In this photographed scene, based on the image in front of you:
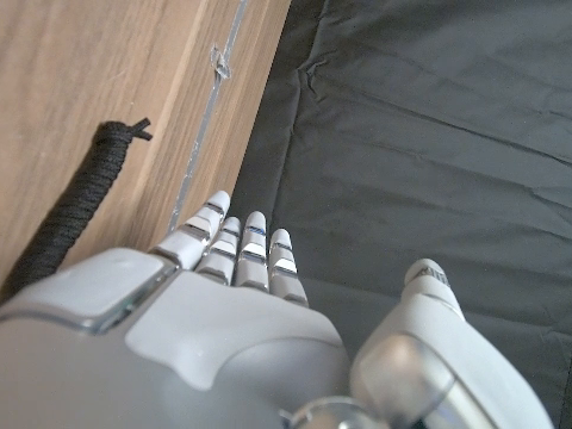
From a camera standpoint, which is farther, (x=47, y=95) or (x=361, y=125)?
(x=361, y=125)

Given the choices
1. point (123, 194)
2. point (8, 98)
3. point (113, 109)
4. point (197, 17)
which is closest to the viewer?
point (8, 98)

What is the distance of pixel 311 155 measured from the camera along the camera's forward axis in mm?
542

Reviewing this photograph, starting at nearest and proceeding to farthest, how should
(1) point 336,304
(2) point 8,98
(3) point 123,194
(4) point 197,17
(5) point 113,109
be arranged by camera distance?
(2) point 8,98
(5) point 113,109
(3) point 123,194
(4) point 197,17
(1) point 336,304

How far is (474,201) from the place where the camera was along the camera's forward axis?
22.60 inches

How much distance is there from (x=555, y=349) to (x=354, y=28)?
2.641 feet

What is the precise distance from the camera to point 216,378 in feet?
0.175

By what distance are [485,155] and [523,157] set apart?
0.094 m

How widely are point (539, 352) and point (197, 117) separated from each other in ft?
2.691

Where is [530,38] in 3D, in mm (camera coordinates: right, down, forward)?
(572, -379, 625)

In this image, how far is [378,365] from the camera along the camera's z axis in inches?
2.06

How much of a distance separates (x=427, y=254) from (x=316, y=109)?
1.202 feet

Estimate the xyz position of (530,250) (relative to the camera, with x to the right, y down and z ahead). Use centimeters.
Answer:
(54.8, 7.6, 58.3)

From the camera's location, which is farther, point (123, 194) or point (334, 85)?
point (334, 85)

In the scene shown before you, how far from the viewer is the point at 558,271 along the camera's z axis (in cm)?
58.9

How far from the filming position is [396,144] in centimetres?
56.4

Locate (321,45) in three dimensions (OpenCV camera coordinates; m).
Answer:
(0.074, -0.328, 0.569)

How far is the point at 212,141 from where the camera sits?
1.011 feet

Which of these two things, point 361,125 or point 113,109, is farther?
point 361,125

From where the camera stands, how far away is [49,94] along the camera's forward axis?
0.341ft

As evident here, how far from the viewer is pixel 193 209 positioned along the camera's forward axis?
1.010ft

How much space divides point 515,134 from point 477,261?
0.284m

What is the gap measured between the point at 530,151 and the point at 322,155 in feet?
1.590
